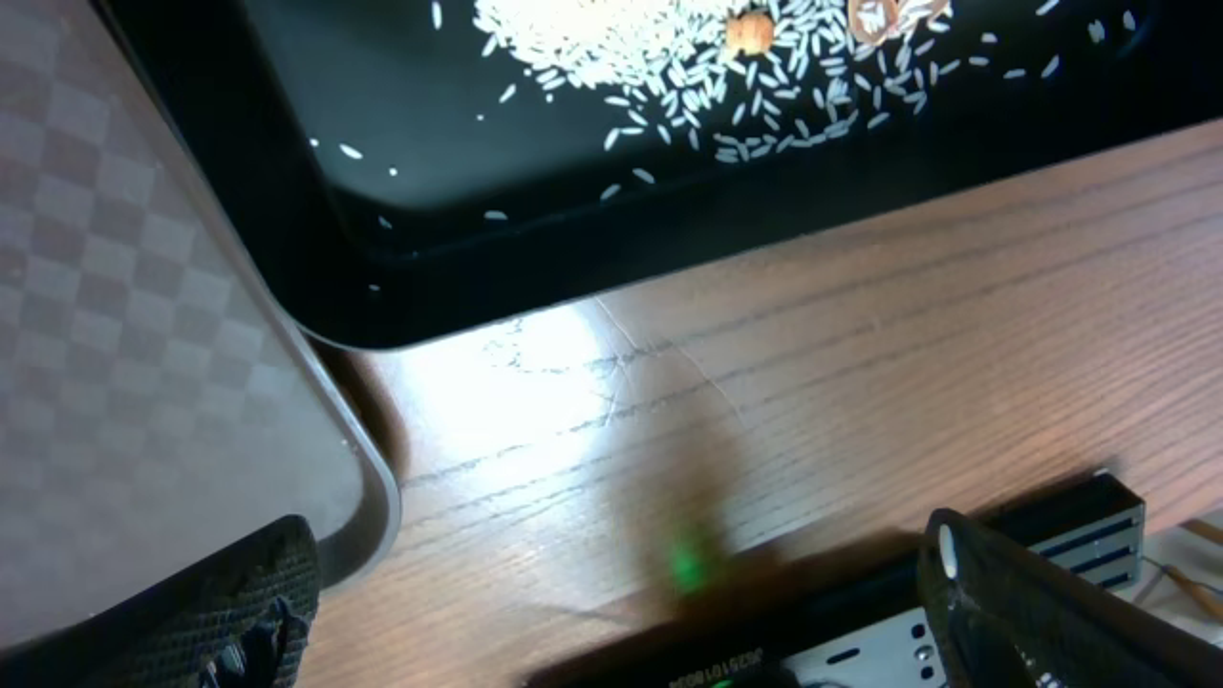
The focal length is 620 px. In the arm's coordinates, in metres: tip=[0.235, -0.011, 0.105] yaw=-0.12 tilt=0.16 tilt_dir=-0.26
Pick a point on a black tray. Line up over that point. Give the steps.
Black tray: pixel (388, 264)
Where the gripper would land: (549, 289)
Error right in the image ≈ -0.048 m
Error up in the image ≈ 0.012 m
Image right, in the arm's axes = (cos(yaw), sin(yaw)) = (cos(-0.12), sin(-0.12)) = (0.993, -0.120)
Image up, in the arm's axes = (-sin(yaw), cos(yaw)) = (0.120, 0.993)
Move = error right * image right + error up * image up = -0.048 * (0.993, -0.120) + 0.012 * (0.120, 0.993) = (-0.046, 0.018) m
Goal = tip + move = (0.235, -0.011) + (-0.046, 0.018) = (0.189, 0.007) m
Distance to move = sqrt((-0.046)^2 + 0.018^2) = 0.049 m
Lined up already (within 0.02 m)? 0.049 >= 0.02, so no
